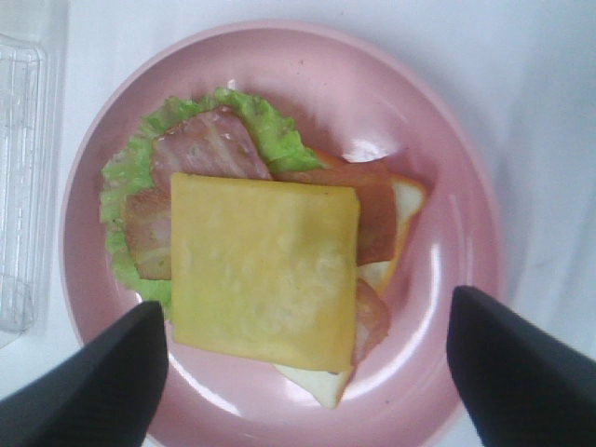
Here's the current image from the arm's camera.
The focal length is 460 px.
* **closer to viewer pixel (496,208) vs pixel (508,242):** pixel (496,208)
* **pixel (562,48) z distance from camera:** 0.187 meters
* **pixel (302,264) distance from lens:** 0.186 meters
